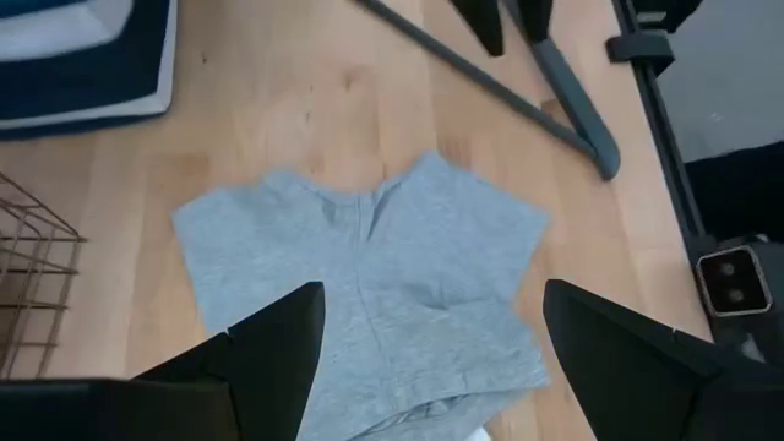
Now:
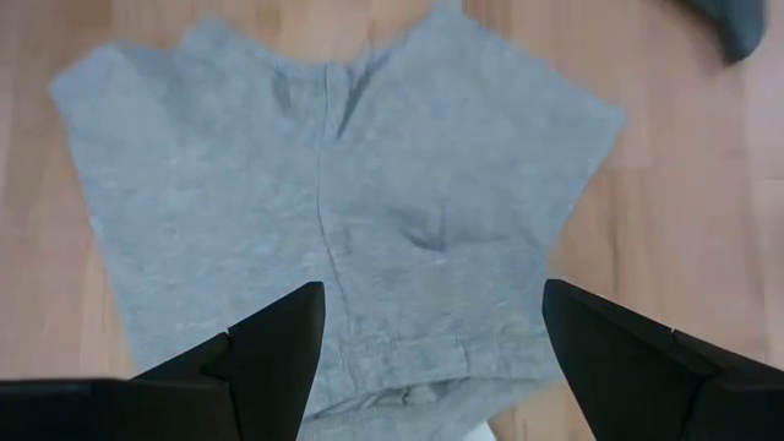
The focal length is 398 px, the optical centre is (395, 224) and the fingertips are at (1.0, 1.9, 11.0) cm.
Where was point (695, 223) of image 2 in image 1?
[601, 279]
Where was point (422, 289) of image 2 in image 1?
[432, 336]
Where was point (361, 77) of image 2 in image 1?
[380, 200]
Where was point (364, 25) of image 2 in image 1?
[380, 166]
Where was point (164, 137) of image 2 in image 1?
[251, 246]
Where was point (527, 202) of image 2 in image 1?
[493, 273]
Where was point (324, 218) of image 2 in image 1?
[363, 293]
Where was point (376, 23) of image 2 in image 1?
[387, 165]
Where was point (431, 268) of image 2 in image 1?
[437, 321]
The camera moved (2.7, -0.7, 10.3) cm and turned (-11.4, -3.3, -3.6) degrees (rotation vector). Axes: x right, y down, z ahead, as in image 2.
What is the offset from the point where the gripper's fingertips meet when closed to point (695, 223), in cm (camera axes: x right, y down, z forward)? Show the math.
In image 1: (601, 279)
Lens distortion: small
Corrected for the turn = (601, 279) rotated by (11.4, 3.3, 3.6) degrees = (627, 214)
Shift in x = 627 - 695 = -68 px
Pixels from centre = 627 - 395 = 232 px
Depth = (focal length × move right - pixels from centre × move ahead) / shift = (398 × 2.7 - 232 × 10.3) / (-68) = (1074.6 - 2389.6) / (-68) = -1315 / (-68) = 19.3 cm
Right of the camera ≈ 14.7 cm
Down from the camera ≈ -0.1 cm
Offset = (right, down, depth) - fingertips = (14.7, -0.1, 19.3) - (1.0, 1.9, 11.0) = (13.7, -2.0, 8.3) cm
Between the fingers? no
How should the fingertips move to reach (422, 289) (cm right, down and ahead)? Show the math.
In image 1: (432, 336)
Lens distortion: small
Corrected for the turn = (432, 336) rotated by (11.4, 3.3, 3.6) degrees = (449, 257)
Shift in y = 257 - 289 = -32 px
Pixels from centre = 257 - 224 = 33 px
Depth = (focal length × move down - pixels from centre × move ahead) / shift = (398 × (-0.7) - 33 × 10.3) / (-32) = (-278.6 - 339.9) / (-32) = -618.5 / (-32) = 19.3 cm
Right of the camera = (x - centre x) × depth / focal length = (422 - 395) × 19.3 / 398 = 1.3 cm
Down from the camera = (y - centre y) × depth / focal length = (289 - 224) × 19.3 / 398 = 3.2 cm
Offset = (right, down, depth) - fingertips = (1.3, 3.2, 19.3) - (1.0, 1.9, 11.0) = (0.3, 1.3, 8.3) cm
Between the fingers? no
